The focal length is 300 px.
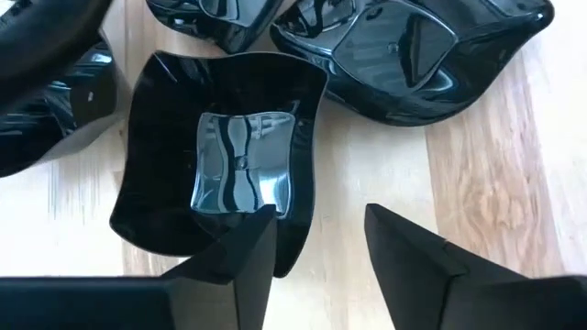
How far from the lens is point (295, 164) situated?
0.146m

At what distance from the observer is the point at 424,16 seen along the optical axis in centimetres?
14.0

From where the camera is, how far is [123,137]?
0.177m

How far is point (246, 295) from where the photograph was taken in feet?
0.217

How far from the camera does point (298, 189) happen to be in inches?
5.59

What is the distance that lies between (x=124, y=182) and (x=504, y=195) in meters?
0.172

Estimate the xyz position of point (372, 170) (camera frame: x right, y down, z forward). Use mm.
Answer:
(38, 1, 146)

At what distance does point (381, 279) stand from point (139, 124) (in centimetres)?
12.3

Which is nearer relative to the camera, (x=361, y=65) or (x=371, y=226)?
(x=371, y=226)

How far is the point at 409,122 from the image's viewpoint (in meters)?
0.126

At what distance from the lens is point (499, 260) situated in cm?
13.0

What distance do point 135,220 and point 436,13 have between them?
0.169 m

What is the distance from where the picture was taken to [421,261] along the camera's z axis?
68mm

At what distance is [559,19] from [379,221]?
13.6 centimetres

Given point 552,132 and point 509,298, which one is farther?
point 552,132

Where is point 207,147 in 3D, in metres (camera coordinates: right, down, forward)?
(-0.048, -0.011, 0.161)

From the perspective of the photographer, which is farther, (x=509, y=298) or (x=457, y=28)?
(x=457, y=28)

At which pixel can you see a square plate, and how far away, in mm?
(229,165), 157 mm
